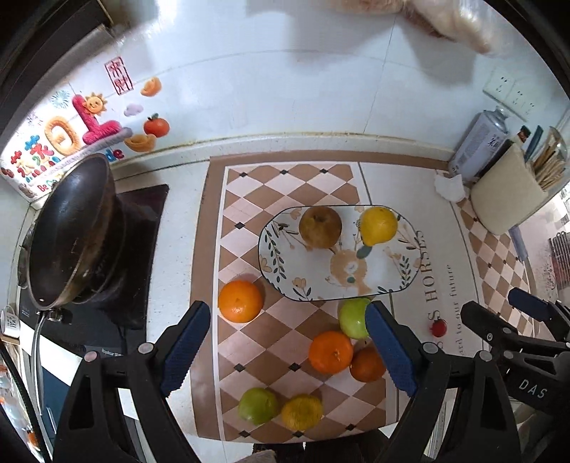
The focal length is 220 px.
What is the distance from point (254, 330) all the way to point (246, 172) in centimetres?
31.2

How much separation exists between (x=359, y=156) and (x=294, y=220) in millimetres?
241

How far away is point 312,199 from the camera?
411 mm

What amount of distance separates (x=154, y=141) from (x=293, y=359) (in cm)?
52.2

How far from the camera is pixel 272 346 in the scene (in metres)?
0.306

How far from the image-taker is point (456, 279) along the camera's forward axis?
1.114ft

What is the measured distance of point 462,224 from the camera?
1.282 feet

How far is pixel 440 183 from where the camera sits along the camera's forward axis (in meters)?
0.421

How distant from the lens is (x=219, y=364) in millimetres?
293

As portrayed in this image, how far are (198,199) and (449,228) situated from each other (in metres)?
0.545

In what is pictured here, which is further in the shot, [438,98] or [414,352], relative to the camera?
[438,98]

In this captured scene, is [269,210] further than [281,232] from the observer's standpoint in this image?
Yes

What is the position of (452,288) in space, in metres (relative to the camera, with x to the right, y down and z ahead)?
(0.329, 0.092, 0.333)

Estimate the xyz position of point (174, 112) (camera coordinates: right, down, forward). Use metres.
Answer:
(-0.222, -0.258, 0.336)

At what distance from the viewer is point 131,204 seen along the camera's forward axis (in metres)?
0.411

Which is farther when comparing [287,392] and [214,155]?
[214,155]

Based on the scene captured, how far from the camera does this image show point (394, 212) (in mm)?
366

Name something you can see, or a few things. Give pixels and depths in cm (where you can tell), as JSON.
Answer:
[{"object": "brown pear", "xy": [320, 227], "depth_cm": 31.4}, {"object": "yellow-orange fruit", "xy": [302, 412], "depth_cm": 22.1}, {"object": "green apple", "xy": [351, 317], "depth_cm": 27.8}, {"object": "oval patterned plate", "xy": [388, 271], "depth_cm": 34.2}, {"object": "black pan", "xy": [68, 232]}, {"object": "yellow lemon", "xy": [378, 225], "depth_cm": 31.7}]
